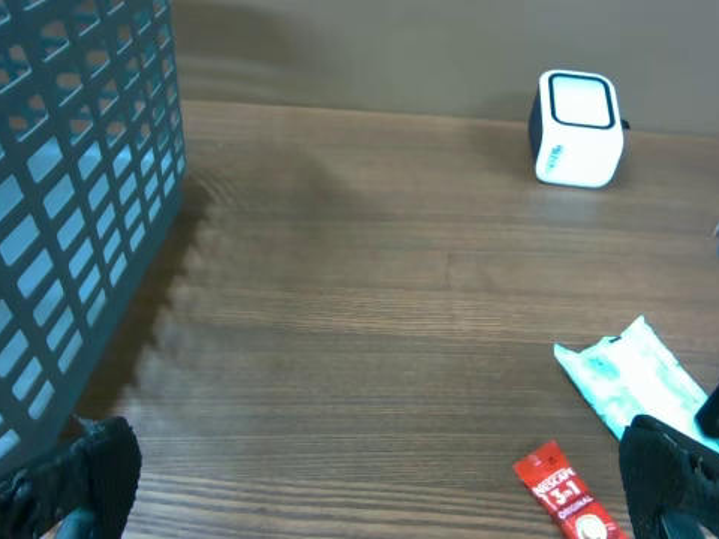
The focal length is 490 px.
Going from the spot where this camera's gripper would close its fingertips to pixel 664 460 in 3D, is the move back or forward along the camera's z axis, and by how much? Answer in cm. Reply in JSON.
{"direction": "back", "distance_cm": 1.7}

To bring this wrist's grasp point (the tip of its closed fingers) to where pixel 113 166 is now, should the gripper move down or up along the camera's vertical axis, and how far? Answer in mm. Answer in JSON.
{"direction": "up", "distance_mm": 100}

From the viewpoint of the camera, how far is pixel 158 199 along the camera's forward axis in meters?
0.412

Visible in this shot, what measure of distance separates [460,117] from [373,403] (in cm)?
45.6

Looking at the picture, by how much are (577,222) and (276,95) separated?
0.418 meters

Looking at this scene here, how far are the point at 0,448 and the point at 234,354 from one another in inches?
5.76

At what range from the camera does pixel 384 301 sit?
410 millimetres

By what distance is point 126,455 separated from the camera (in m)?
0.094

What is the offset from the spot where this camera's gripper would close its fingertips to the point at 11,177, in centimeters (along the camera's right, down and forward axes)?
(-16.2, -7.6, 13.1)

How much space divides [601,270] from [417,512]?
0.954ft

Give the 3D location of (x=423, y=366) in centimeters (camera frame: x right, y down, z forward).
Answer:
(4.8, 7.2, 36.3)

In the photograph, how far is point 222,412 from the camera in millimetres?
331

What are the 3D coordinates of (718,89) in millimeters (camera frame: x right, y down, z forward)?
(476, -240, 617)

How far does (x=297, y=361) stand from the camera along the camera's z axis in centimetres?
36.3

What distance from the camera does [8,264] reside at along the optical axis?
0.768 feet

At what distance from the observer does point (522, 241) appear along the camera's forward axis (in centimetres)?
47.3

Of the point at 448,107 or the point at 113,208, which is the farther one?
the point at 448,107

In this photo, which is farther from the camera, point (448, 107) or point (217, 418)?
point (448, 107)

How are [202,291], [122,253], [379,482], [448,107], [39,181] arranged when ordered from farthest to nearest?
[448,107]
[202,291]
[122,253]
[379,482]
[39,181]

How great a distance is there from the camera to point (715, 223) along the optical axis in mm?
508

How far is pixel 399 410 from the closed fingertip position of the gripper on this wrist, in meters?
0.250

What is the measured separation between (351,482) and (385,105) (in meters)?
0.507

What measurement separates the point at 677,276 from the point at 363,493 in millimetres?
360

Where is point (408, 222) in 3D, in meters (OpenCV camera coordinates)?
(0.049, -0.047, 0.488)

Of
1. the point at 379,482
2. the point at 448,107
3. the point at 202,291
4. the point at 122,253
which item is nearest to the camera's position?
the point at 379,482

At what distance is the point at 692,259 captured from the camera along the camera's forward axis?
46.4cm

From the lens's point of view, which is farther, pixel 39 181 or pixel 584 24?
pixel 584 24
